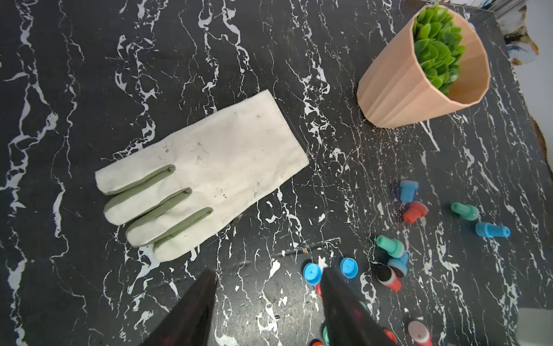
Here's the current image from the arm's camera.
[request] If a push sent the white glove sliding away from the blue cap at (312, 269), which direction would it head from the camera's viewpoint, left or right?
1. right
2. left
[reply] 2.
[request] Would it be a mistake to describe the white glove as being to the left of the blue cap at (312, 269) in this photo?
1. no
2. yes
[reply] 1.
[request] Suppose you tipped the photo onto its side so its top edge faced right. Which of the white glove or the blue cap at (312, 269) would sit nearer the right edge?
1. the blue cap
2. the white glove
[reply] 2.
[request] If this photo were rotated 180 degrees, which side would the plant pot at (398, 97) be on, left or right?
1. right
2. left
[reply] 2.
